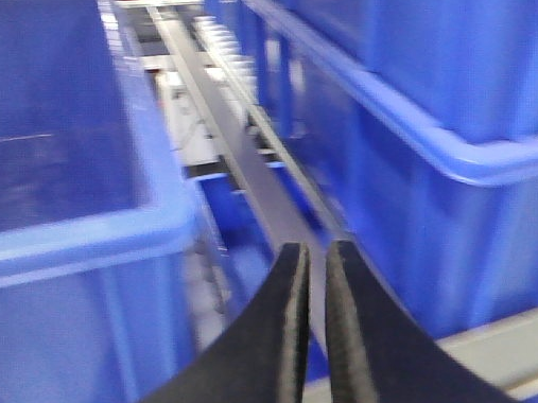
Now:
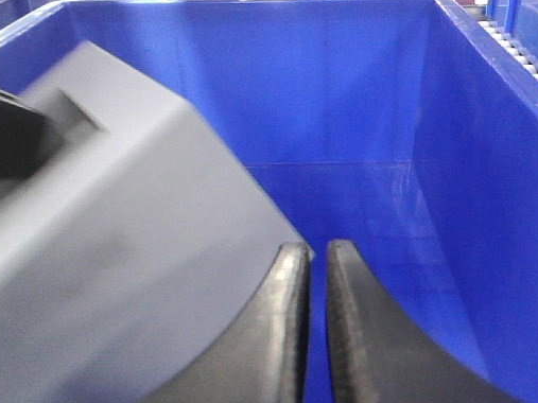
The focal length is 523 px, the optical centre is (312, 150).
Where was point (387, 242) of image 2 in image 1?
[82, 177]
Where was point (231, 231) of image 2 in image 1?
out of view
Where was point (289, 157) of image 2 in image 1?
[3, 131]
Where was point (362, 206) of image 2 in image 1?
[65, 158]
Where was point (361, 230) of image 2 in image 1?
[61, 173]
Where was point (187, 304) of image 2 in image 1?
out of view
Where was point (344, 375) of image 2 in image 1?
on the gripper
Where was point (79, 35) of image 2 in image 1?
out of view
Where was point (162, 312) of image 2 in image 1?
out of view
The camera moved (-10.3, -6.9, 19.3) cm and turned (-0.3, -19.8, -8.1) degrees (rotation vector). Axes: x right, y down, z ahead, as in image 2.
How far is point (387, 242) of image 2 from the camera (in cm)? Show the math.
In image 1: (82, 177)
Lens distortion: small
With the camera's turn undone = (82, 177) rotated by (0.3, 19.8, 8.1) degrees = (274, 154)
Parallax in x = 274 - 387 = -113 px
Pixels from centre = 274 - 312 = -38 px
Depth = (focal length * move right - pixels from centre * move ahead) / parallax = (523 * (-10.3) - (-38) * 19.3) / (-113) = (-5386.9 - (-733.4)) / (-113) = -4653.5 / (-113) = 41.2 cm
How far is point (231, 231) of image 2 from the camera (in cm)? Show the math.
In image 1: out of view, so can't triangulate
Depth by eye ~ 15.7 cm
